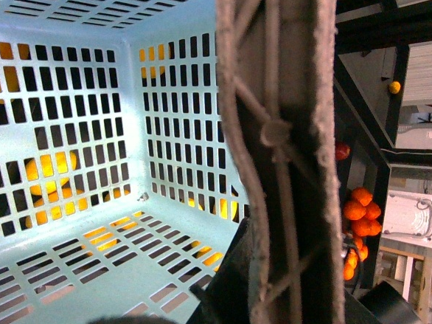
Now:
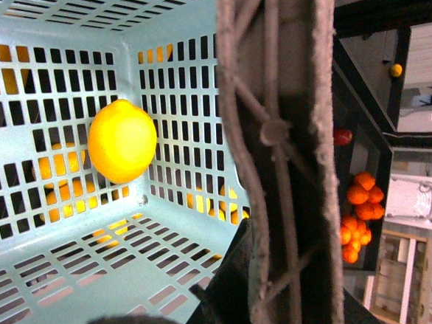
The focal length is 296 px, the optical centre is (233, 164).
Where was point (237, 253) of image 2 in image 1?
on the gripper
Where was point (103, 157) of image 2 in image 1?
moved
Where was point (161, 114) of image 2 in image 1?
moved
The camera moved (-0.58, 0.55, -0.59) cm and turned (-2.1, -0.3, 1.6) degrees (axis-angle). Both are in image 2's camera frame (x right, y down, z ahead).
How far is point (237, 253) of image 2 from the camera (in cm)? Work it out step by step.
Match in image 1: it moves with the camera, so can't triangulate
Depth ≈ 8.3 cm
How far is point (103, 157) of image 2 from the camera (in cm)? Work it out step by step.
Match in image 1: it moved, so can't triangulate
Depth ≈ 27.7 cm
